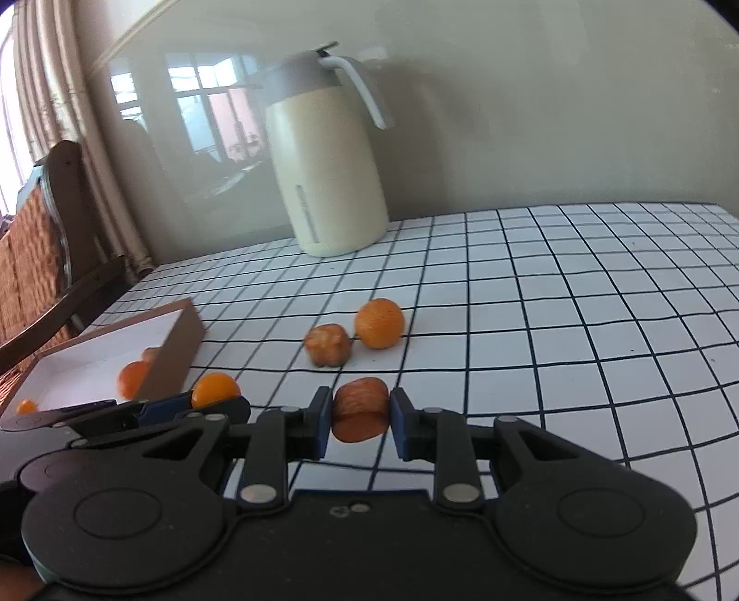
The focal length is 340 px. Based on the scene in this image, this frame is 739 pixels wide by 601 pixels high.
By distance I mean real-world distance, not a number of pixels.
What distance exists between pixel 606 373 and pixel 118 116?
92.4 cm

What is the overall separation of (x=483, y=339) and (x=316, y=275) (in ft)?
0.76

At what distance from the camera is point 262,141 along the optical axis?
0.52 metres

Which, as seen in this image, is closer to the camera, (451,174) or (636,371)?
(636,371)

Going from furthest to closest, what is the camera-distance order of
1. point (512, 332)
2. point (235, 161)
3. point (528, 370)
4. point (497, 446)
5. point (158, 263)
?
point (158, 263) → point (235, 161) → point (512, 332) → point (528, 370) → point (497, 446)

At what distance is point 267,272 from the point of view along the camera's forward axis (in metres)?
0.46

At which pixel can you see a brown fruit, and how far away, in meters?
(360, 409), 0.121 meters

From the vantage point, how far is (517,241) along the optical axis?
1.172 ft

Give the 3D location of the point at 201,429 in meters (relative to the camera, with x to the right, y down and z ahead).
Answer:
(-0.043, 0.031, 0.081)

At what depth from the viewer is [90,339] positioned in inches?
13.87

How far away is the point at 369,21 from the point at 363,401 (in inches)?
20.22

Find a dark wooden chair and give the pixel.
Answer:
[69, 222]

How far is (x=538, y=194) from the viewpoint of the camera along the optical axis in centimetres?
44.3

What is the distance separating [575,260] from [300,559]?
349 millimetres

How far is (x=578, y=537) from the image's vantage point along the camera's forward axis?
0.129ft

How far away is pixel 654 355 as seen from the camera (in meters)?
0.17

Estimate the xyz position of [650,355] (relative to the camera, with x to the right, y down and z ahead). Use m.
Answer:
(0.199, 0.029, 0.174)

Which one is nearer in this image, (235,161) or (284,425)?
(284,425)

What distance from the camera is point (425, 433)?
0.09m
